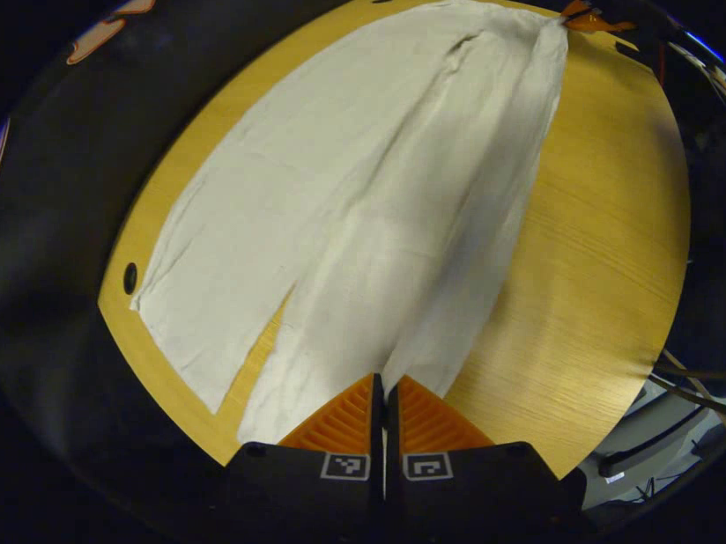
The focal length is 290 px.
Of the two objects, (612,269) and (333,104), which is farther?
(333,104)

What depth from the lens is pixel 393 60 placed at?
0.234 metres

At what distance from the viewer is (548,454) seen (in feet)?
0.475

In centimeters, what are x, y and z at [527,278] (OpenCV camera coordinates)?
(11.7, 0.6, 17.7)

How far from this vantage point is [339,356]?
198 millimetres

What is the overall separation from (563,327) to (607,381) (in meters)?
0.072

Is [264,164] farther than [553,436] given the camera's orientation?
Yes

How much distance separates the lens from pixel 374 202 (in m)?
0.209

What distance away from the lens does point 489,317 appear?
18.1cm

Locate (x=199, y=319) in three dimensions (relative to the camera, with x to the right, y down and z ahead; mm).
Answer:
(-168, 55, 252)

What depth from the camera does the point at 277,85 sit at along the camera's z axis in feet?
0.934

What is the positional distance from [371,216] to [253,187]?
13.6 centimetres

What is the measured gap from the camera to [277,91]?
0.921ft

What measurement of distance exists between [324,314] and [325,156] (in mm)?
158

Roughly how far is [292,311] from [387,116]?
0.692 feet

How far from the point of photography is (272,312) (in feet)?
0.740

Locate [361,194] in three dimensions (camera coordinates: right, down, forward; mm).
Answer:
(-2, -69, 215)

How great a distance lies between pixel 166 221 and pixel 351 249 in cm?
27.3

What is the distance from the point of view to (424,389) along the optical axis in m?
0.117

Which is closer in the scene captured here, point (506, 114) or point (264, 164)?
point (506, 114)

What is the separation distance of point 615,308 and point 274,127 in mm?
382
